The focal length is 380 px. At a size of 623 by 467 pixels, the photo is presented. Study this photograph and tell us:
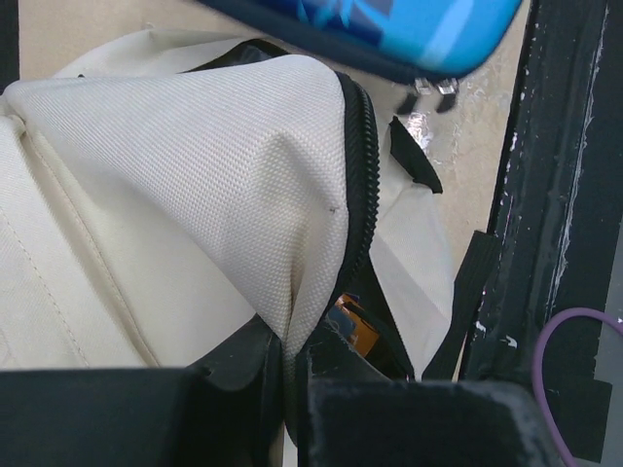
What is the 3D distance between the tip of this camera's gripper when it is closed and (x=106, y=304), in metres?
0.099

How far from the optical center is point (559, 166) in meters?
0.337

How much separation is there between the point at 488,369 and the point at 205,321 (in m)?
0.255

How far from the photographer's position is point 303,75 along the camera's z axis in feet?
0.376

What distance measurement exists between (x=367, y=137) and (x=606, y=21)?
0.398 m

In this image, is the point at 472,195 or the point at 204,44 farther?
the point at 472,195

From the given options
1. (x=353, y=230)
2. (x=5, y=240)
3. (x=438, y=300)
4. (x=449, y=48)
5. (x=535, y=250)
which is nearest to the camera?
(x=353, y=230)

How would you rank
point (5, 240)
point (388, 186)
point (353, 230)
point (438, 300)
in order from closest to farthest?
point (353, 230), point (5, 240), point (438, 300), point (388, 186)

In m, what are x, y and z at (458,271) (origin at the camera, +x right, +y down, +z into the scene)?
(0.121, 0.030, 0.327)

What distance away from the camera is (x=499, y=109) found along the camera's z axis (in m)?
0.343

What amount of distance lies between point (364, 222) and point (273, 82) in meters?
0.054

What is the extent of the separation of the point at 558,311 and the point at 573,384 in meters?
0.062

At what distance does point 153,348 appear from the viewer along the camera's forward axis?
18.5 cm

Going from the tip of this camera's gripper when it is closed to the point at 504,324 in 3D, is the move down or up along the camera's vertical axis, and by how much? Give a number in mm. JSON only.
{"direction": "down", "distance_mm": 51}

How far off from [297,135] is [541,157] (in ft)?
1.046

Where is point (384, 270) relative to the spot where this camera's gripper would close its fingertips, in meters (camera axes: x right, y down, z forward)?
(0.053, -0.001, 0.106)

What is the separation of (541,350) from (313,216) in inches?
12.23

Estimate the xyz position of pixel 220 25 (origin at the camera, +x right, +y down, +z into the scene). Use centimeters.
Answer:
(-8.6, -18.6, 33.1)

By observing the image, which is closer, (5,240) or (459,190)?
(5,240)

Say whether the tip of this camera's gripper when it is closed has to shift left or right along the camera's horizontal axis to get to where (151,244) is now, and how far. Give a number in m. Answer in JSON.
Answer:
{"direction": "left", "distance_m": 0.069}

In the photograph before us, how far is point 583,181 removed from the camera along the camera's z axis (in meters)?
0.335

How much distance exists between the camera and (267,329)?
0.330ft

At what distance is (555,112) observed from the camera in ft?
1.120

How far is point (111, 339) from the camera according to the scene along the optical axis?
178 mm

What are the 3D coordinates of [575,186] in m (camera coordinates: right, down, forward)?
(0.230, -0.045, 0.335)

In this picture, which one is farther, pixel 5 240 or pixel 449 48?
pixel 449 48

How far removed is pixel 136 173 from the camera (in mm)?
119
